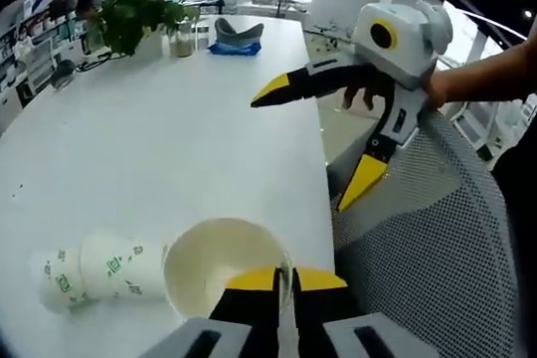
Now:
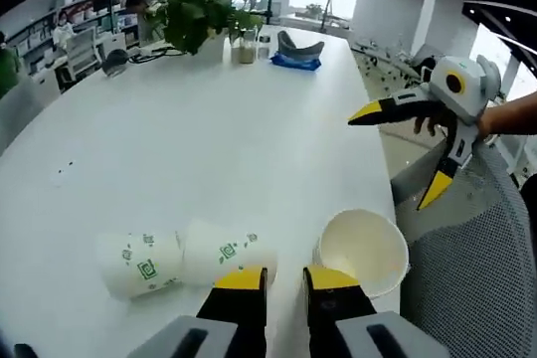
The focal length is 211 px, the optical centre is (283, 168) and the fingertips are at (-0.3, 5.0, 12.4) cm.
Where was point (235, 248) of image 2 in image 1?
[120, 262]
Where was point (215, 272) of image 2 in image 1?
[108, 286]
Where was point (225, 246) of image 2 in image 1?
[111, 260]
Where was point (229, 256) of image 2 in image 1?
[115, 270]
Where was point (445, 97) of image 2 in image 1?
[374, 58]
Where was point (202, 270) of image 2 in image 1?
[97, 284]
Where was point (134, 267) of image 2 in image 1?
[54, 281]
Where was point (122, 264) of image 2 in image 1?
[46, 278]
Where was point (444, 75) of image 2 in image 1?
[367, 26]
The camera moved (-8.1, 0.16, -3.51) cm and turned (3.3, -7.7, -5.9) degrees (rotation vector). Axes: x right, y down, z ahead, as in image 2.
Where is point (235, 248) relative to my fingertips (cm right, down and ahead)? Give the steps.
Match in image 1: (120, 262)
Lens distortion: too large to triangulate
Depth ≈ 16.8 cm
Right of the camera ≈ -4.1 cm
Down from the camera ≈ 6.8 cm
From the fingertips = (right, down, depth) − fingertips = (-4.1, 6.8, 16.8) − (-0.3, 5.0, 12.4) = (-3.8, 1.8, 4.4) cm
Would the fingertips close on that exact spot? no
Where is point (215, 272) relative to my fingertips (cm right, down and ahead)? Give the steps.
Match in image 1: (108, 286)
Lens distortion: too large to triangulate
Depth ≈ 15.7 cm
Right of the camera ≈ -5.8 cm
Down from the camera ≈ 8.9 cm
From the fingertips = (right, down, depth) − fingertips = (-5.8, 8.9, 15.7) − (-0.3, 5.0, 12.4) = (-5.5, 3.9, 3.3) cm
Would the fingertips close on that exact spot? no
